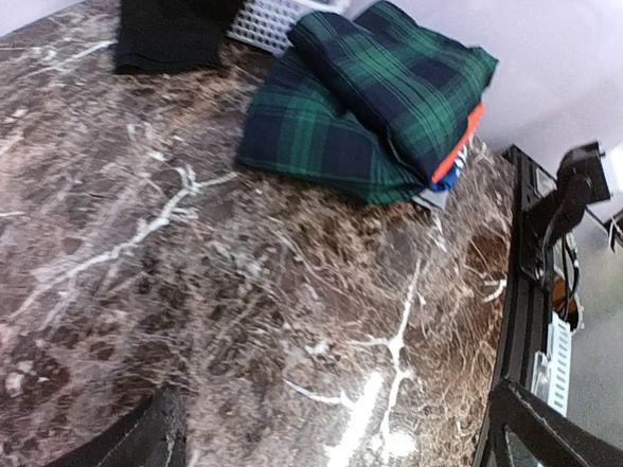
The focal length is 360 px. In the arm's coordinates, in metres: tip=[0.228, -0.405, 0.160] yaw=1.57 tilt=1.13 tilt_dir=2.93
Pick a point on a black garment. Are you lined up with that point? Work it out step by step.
Black garment: pixel (182, 3)
Going straight down, the gripper lands at: (245, 433)
Gap right in the image ≈ -0.155 m
Gap up in the image ≈ 0.412 m
Image right, in the arm's axes = (cos(yaw), sin(yaw)) = (cos(1.57), sin(1.57)) = (0.001, 1.000)
Image up, in the arm's axes = (-sin(yaw), cos(yaw)) = (-1.000, 0.001)
Move = gap right × image right + gap up × image up = -0.155 × (0.001, 1.000) + 0.412 × (-1.000, 0.001) = (-0.412, -0.155) m
New position = tip + move = (0.228, -0.405) + (-0.412, -0.155) = (-0.184, -0.560) m
Distance to move = √((-0.412)² + (-0.155)²) = 0.440 m
Lined up (within 0.02 m)? 0.440 ≥ 0.02, so no
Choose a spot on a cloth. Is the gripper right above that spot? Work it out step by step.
Cloth: pixel (328, 127)
Going straight down, the gripper lands at: (245, 433)
Gap right in the image ≈ 0.033 m
Gap up in the image ≈ 0.236 m
Image right, in the arm's axes = (cos(yaw), sin(yaw)) = (cos(1.57), sin(1.57)) = (0.001, 1.000)
Image up, in the arm's axes = (-sin(yaw), cos(yaw)) = (-1.000, 0.001)
Move = gap right × image right + gap up × image up = 0.033 × (0.001, 1.000) + 0.236 × (-1.000, 0.001) = (-0.236, 0.033) m
New position = tip + move = (0.228, -0.405) + (-0.236, 0.033) = (-0.008, -0.372) m
Distance to move = √((-0.236)² + 0.033²) = 0.238 m
Lined up (within 0.02 m)? 0.238 ≥ 0.02, so no
